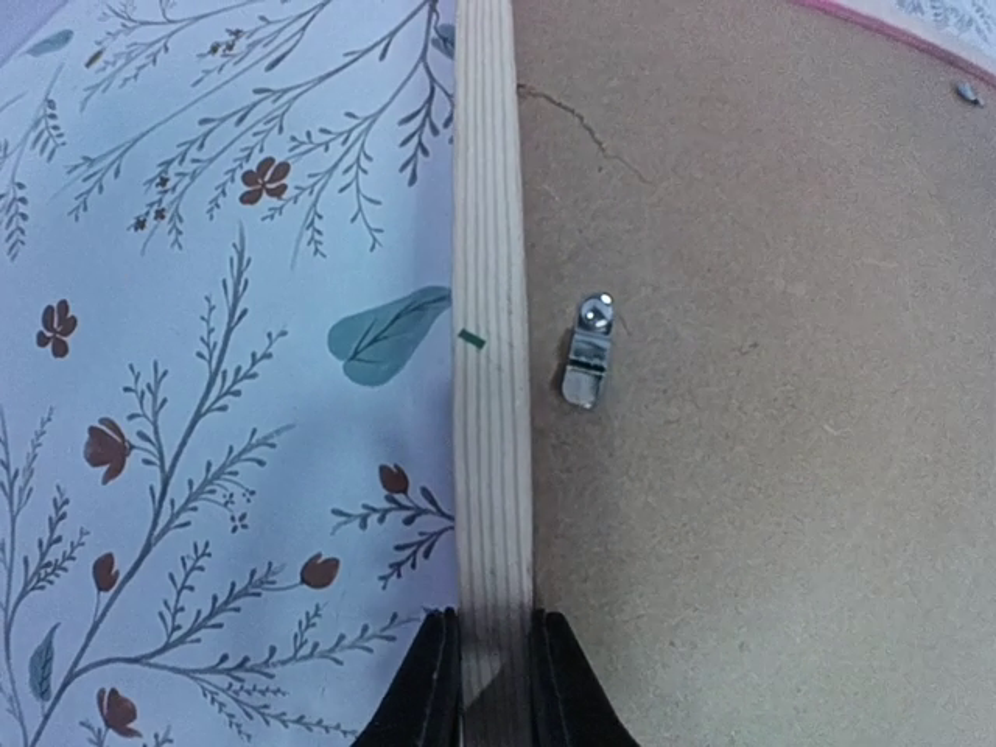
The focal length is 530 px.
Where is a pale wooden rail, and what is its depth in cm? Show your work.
Location: (494, 312)
Endpoints: (455, 374), (528, 372)
Apparent size = √((528 - 455)² + (374 - 372)²) = 73 px
True size ≈ 1.4 cm
Distance from the camera = focal length × true size / apparent size = 530 × 1.4 / 73 = 10.2 cm
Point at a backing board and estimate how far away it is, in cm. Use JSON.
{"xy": [747, 469], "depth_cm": 11.0}
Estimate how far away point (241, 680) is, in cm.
10.3
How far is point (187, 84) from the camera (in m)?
0.128
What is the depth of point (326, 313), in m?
0.119
